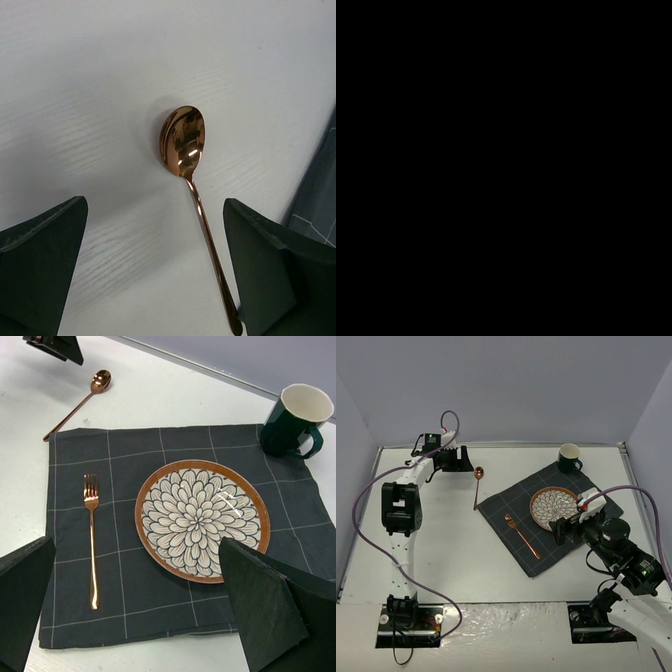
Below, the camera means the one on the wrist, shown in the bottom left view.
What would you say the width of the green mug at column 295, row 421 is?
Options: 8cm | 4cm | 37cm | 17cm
8cm

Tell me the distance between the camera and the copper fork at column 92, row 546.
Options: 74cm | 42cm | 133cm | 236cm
42cm

